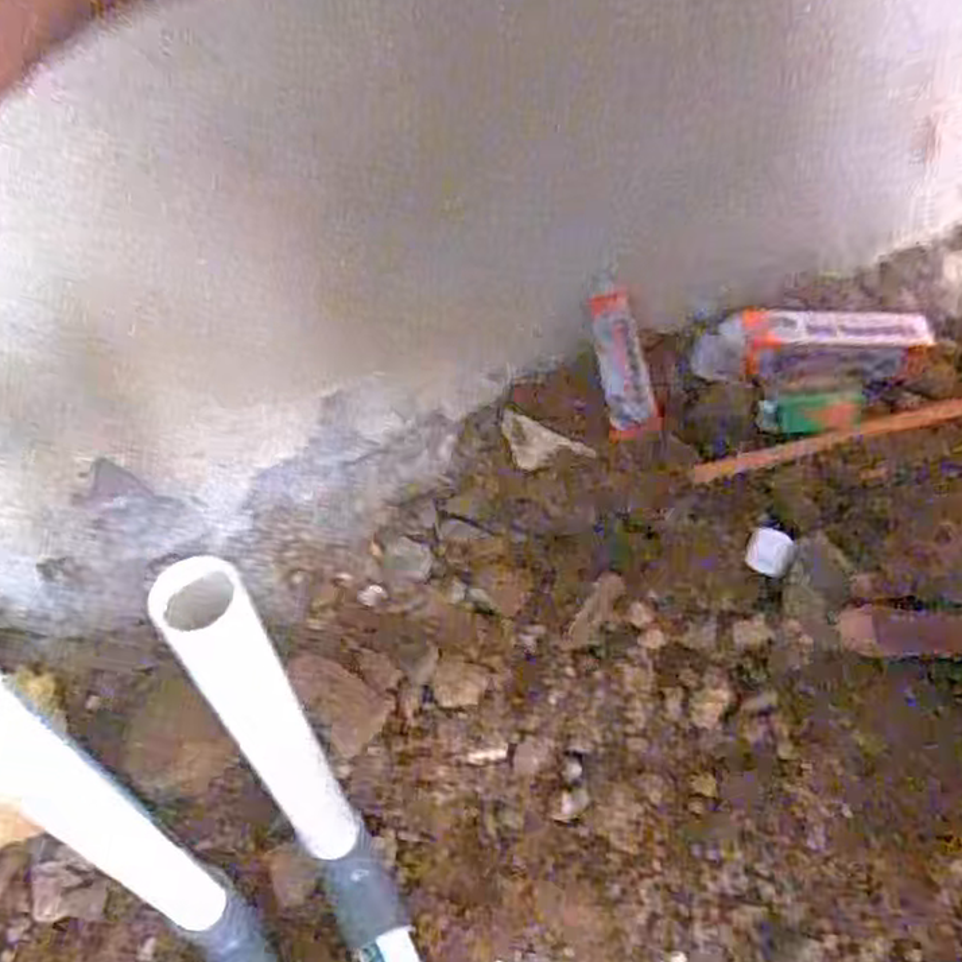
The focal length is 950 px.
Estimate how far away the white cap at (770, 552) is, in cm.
63.0
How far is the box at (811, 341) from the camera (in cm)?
72.1
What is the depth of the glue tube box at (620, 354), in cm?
71.1
